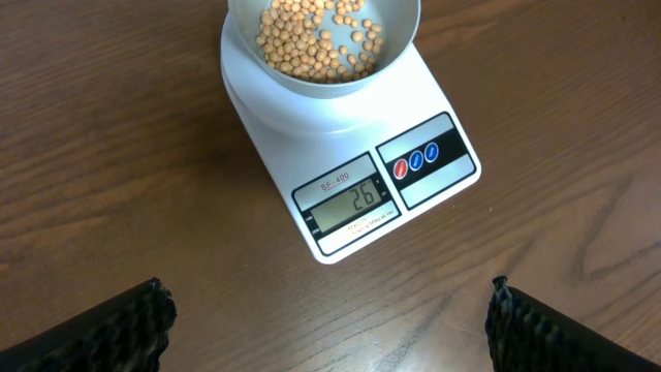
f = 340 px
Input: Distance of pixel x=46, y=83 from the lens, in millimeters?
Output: I'd estimate 267 mm.
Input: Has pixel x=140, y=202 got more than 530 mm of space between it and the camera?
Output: Nope.
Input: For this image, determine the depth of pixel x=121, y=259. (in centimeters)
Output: 24.9 cm.
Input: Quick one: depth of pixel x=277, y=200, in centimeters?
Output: 26.6 cm or so.
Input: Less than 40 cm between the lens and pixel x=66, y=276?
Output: Yep.
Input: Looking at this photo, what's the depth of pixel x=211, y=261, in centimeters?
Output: About 25.4 cm from the camera.
